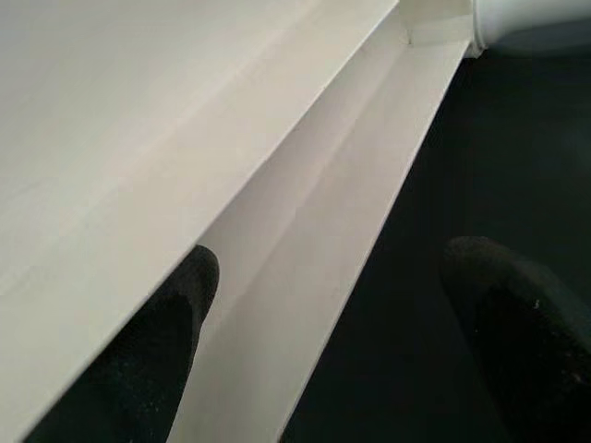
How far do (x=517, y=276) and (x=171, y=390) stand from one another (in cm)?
7.2

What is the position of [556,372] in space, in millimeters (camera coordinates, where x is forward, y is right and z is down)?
(61, 42, 25)

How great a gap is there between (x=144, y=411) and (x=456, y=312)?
2.84 inches

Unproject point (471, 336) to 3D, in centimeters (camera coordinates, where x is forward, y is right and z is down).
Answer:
(8.5, 4.0, 2.7)

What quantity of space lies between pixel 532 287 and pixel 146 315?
7.0 cm

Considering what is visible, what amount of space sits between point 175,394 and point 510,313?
6.9 cm

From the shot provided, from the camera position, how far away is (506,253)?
0.081m

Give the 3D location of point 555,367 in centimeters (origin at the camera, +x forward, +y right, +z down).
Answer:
(6.2, 4.2, 2.5)

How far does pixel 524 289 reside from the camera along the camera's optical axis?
0.069 m

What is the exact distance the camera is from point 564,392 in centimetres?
6.1

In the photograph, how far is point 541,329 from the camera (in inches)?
2.51

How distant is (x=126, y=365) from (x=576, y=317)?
0.074 m

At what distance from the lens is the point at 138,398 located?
0.064 m

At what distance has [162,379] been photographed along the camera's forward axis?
0.234 feet

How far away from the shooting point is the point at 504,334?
0.074 meters

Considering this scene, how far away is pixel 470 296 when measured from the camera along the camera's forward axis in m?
0.085

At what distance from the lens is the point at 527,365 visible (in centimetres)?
6.8

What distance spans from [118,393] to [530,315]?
0.071m
